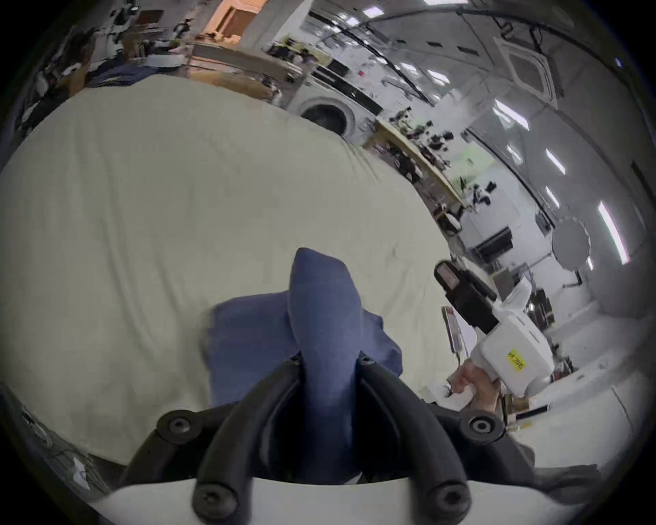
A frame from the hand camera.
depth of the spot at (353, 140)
about 1296 mm

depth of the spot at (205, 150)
about 313 mm

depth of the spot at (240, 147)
about 382 mm

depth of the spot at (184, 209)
about 238 mm

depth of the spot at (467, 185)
about 3321 mm

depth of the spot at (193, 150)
about 295 mm

